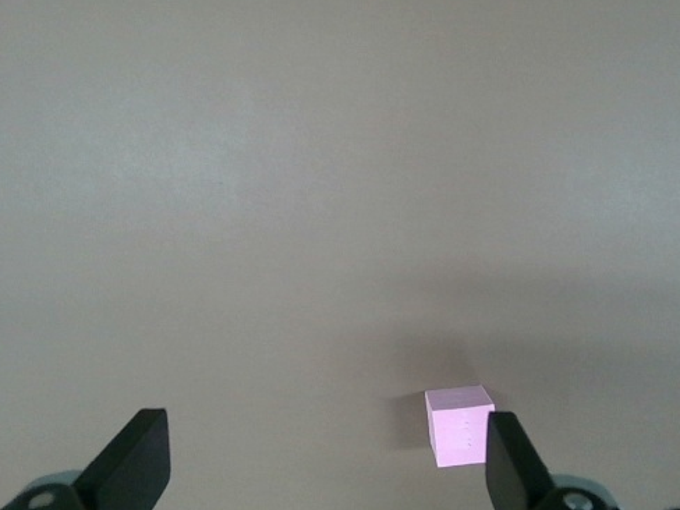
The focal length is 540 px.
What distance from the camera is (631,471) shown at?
601 mm

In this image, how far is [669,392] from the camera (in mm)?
594

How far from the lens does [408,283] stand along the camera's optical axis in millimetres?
588

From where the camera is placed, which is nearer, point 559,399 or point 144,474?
point 144,474

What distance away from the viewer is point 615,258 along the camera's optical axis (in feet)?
1.917

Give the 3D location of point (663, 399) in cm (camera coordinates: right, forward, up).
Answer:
(36.5, 59.5, -16.2)

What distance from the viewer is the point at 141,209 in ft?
1.920

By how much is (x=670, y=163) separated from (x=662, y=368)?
229mm

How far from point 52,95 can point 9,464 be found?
15.87 inches

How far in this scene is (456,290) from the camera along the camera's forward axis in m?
0.588

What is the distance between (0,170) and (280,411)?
39.6 centimetres

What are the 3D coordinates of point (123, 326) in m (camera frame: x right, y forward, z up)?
(-0.234, 0.594, -0.077)

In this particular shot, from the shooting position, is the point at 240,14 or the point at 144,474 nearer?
the point at 144,474

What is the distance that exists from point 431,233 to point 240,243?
8.12 inches

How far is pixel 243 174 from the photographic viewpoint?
581 mm

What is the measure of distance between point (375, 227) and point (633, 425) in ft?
1.203

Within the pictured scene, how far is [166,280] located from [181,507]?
0.829 feet

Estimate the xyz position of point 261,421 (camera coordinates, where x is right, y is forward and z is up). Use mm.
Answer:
(-86, 600, -182)

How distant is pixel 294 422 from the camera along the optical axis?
600 mm

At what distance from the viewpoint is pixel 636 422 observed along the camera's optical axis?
59.7cm

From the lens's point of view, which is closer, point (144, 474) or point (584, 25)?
point (144, 474)
